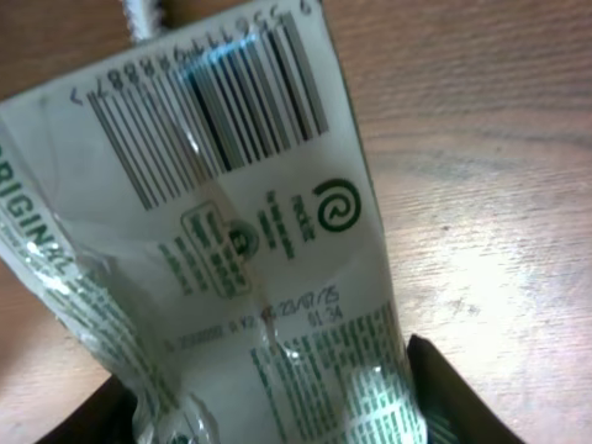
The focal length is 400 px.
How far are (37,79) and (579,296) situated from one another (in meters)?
0.220

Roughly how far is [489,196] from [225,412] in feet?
0.413

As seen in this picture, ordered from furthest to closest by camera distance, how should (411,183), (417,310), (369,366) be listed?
1. (417,310)
2. (411,183)
3. (369,366)

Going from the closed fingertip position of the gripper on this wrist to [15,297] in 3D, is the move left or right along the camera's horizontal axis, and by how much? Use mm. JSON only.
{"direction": "left", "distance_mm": 116}

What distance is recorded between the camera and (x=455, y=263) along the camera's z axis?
16.3 cm

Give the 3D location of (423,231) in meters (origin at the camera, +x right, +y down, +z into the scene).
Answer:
(0.048, 0.003, 0.157)

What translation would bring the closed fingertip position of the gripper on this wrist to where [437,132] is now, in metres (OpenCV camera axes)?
(0.057, -0.065, 0.047)

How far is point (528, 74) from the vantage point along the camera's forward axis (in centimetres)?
13.4

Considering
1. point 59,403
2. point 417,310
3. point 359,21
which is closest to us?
point 359,21

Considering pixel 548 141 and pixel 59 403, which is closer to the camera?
pixel 548 141

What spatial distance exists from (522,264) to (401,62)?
9.2cm

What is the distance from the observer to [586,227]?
15.8cm

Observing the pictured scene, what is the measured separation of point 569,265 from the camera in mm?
164

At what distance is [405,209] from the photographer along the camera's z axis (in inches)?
6.01

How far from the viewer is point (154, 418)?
0.064 metres

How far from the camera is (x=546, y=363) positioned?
186 millimetres

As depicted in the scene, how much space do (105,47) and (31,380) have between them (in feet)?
0.544

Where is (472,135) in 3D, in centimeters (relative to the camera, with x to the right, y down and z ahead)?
(6.0, -3.0, 14.2)

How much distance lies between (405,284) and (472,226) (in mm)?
34

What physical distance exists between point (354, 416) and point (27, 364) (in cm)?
18.5

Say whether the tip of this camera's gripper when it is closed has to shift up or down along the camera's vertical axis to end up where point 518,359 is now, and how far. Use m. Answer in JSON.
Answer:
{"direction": "down", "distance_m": 0.026}

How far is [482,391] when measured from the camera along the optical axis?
192mm

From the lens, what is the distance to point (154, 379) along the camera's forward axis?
59 mm

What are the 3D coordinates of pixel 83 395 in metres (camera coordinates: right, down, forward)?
(-0.108, 0.088, 0.192)

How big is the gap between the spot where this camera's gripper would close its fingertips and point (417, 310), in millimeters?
98

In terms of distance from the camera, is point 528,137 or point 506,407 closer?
point 528,137

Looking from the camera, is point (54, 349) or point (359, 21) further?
point (54, 349)
